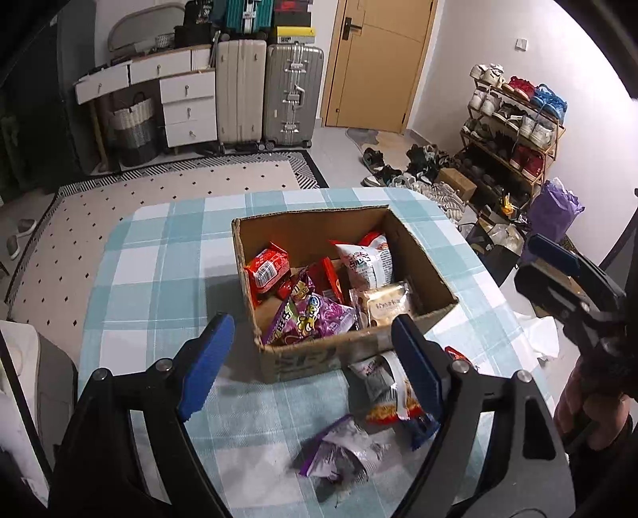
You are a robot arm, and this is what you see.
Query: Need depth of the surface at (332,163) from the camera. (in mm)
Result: The camera is 1524mm from the surface at (332,163).
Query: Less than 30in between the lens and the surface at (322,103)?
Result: No.
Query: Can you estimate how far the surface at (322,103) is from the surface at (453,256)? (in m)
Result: Estimated: 1.946m.
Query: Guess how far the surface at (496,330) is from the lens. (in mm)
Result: 304mm.
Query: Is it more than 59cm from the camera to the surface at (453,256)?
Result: No.
